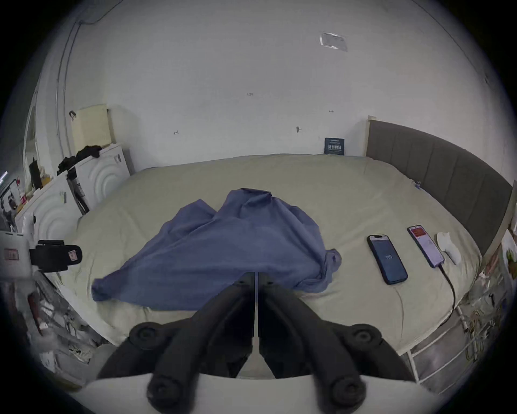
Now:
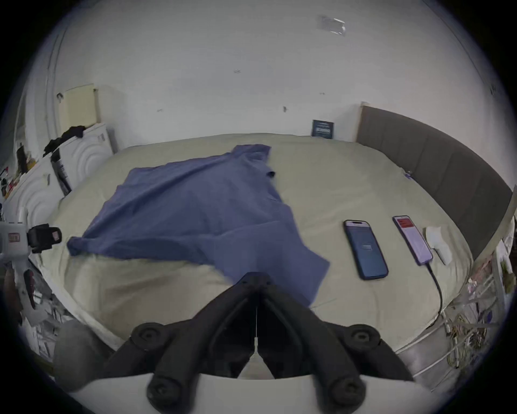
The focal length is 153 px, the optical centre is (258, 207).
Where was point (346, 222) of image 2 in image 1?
[369, 237]
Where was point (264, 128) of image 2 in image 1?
[278, 149]
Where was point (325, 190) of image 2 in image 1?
[348, 209]
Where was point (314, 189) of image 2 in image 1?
[338, 209]
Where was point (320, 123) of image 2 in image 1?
[332, 140]
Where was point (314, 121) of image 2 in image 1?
[326, 139]
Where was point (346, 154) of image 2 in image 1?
[360, 171]
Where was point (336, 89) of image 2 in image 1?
[344, 106]
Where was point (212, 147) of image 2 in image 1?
[233, 170]
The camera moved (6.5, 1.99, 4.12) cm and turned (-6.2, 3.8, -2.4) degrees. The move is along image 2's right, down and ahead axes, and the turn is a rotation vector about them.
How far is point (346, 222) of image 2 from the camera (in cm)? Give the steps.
In image 1: (369, 237)
Lens distortion: too large to triangulate
Depth ≈ 31.7 cm
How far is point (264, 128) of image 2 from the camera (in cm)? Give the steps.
In image 1: (278, 149)
Lens distortion: too large to triangulate
Depth ≈ 103.5 cm
